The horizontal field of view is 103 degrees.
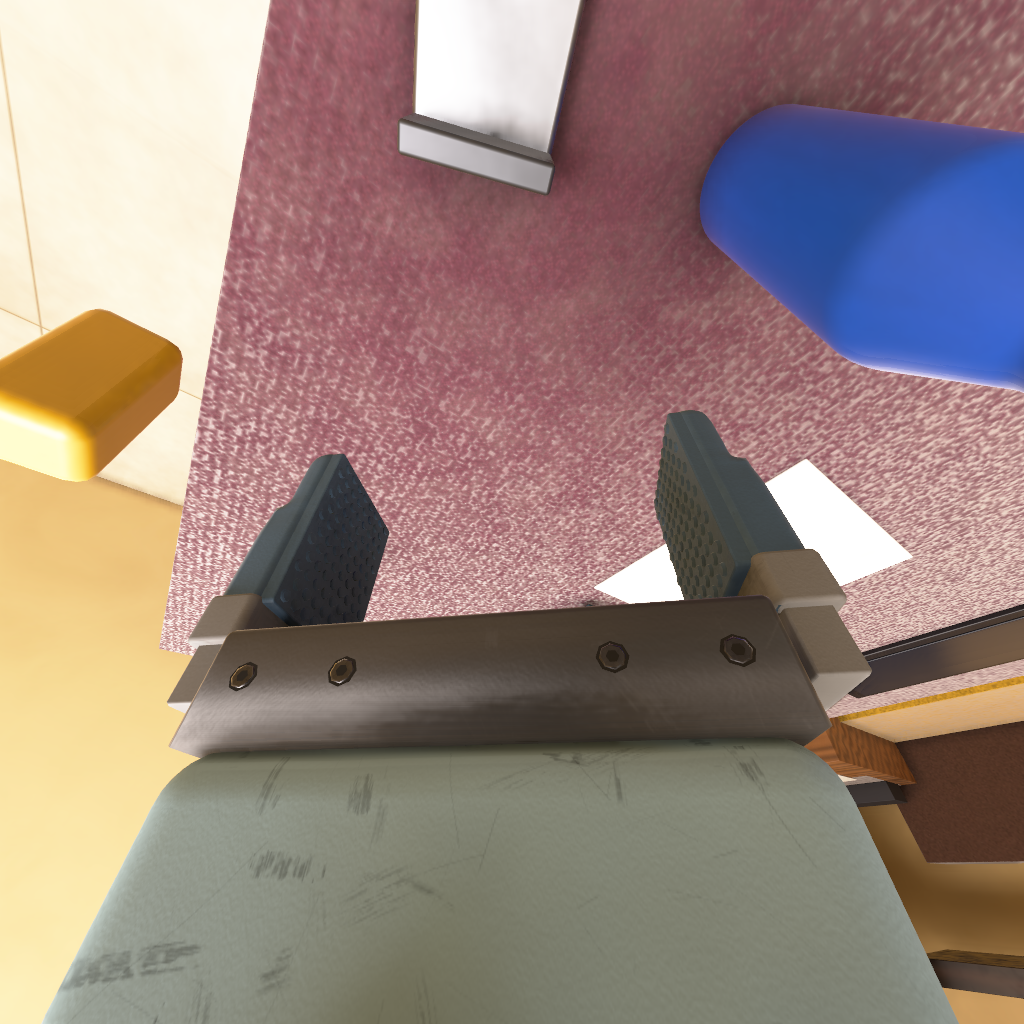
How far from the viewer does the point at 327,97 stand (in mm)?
197

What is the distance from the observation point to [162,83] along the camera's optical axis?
690 millimetres

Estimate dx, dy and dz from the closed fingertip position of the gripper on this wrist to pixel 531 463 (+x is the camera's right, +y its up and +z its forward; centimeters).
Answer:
(1.9, 3.4, 24.0)

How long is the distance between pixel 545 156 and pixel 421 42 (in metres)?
0.068

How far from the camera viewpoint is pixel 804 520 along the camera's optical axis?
16.61 inches

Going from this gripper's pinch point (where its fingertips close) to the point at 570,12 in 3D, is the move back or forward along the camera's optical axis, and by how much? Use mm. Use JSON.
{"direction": "forward", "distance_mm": 39}

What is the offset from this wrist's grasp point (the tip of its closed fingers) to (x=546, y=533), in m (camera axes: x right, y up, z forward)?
(0.039, -0.034, 0.315)

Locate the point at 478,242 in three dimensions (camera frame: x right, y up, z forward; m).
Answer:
(-0.020, 0.162, 0.242)

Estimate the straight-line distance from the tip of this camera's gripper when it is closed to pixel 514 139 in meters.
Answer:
0.187

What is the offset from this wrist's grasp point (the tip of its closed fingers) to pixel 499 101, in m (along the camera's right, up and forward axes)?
(-0.005, 0.183, 0.059)

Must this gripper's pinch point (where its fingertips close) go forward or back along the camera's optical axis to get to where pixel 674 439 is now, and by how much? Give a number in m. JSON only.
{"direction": "back", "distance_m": 0.024}

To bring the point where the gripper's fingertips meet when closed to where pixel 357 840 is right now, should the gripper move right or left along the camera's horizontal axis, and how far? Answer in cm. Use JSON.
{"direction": "left", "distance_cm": 1.8}

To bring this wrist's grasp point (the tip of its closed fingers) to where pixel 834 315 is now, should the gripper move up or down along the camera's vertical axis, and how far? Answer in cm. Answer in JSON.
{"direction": "up", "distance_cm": 5.4}

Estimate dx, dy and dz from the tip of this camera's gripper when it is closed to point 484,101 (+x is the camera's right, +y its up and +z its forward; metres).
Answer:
(-0.012, 0.183, 0.059)

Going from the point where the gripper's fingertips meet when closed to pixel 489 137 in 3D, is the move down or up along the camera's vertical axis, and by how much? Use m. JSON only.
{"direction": "up", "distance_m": 0.168}

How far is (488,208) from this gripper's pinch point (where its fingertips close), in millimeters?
191

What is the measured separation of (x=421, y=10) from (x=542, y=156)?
72 mm

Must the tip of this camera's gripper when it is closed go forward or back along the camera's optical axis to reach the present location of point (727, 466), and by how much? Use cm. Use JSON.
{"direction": "back", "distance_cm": 3.8}

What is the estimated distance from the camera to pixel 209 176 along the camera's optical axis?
0.781 m

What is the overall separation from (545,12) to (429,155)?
0.074 metres
